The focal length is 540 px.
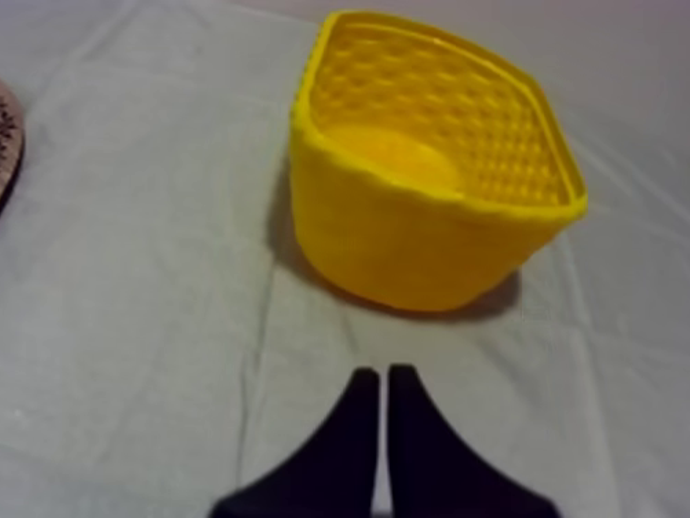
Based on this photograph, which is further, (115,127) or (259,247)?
(115,127)

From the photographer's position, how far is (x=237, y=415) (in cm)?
25.4

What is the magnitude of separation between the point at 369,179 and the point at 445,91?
0.689 ft

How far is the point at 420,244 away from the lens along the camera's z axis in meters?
0.265

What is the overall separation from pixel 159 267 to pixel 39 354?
3.48 inches

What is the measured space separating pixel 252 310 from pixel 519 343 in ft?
0.559

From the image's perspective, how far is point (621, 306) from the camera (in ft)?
1.255

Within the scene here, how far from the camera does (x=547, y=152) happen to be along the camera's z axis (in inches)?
13.35

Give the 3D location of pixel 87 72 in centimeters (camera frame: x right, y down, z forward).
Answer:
(-22.7, -16.0, 40.7)

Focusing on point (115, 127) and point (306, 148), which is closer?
point (306, 148)

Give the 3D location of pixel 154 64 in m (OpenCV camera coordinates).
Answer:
(-0.174, -0.173, 0.438)

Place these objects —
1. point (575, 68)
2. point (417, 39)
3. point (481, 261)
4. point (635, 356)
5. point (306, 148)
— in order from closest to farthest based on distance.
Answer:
1. point (306, 148)
2. point (481, 261)
3. point (635, 356)
4. point (417, 39)
5. point (575, 68)

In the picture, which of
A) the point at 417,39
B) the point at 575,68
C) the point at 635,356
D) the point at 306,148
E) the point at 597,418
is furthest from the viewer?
the point at 575,68

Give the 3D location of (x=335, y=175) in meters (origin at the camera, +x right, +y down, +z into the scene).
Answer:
(-0.005, -0.038, 0.247)

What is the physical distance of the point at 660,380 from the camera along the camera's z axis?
339 millimetres

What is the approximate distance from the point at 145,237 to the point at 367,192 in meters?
0.150

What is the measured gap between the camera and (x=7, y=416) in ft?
0.714

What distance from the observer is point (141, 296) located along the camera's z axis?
0.934ft

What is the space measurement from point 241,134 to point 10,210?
0.600ft

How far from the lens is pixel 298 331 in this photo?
29.7 centimetres

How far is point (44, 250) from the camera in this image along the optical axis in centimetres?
28.6

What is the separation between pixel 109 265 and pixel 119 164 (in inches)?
3.50

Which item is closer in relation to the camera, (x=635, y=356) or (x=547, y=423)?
(x=547, y=423)
